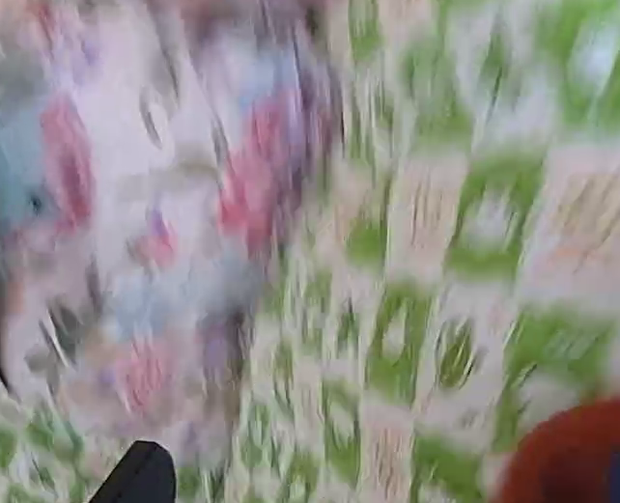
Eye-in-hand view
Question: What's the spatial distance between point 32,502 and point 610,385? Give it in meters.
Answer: 0.430

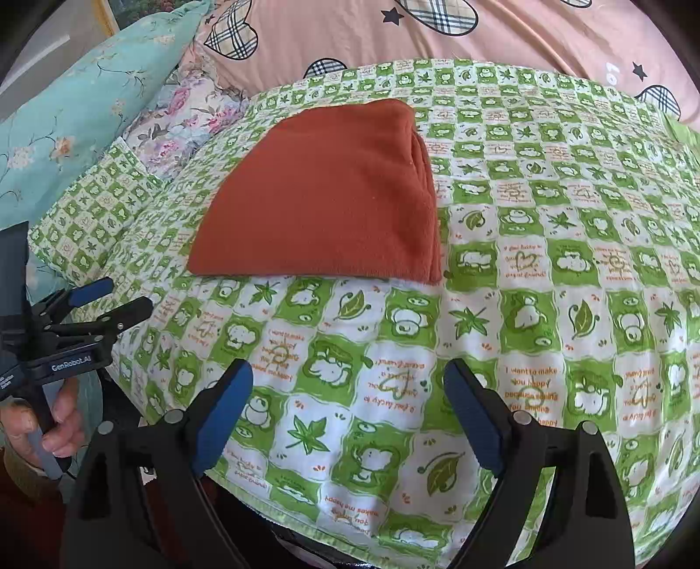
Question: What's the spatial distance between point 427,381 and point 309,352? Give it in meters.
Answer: 0.078

